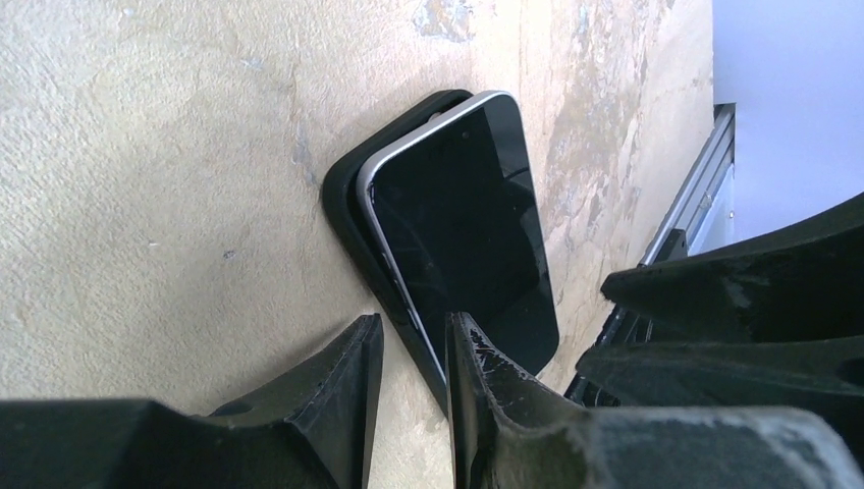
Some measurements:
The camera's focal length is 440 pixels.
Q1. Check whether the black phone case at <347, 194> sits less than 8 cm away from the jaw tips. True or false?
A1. True.

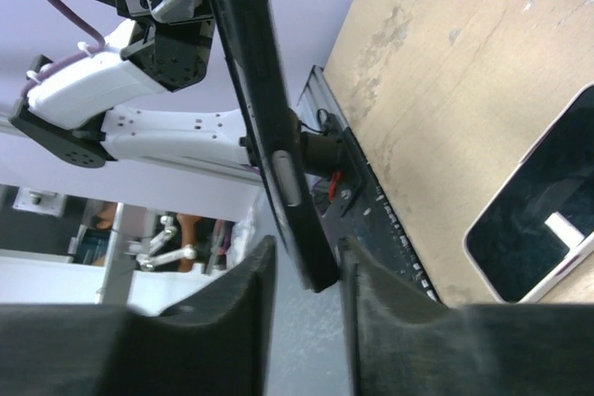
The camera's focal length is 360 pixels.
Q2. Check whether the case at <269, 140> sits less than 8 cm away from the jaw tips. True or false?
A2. True.

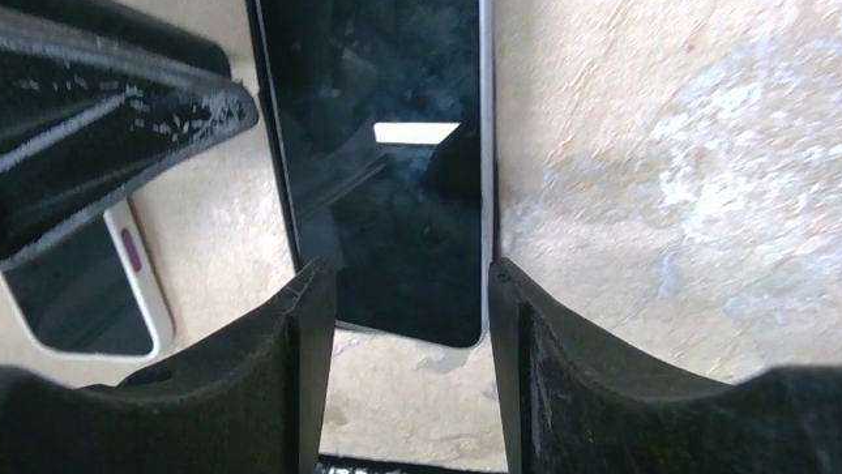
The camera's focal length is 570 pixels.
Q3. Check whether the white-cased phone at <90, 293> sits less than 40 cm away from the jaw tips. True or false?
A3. True.

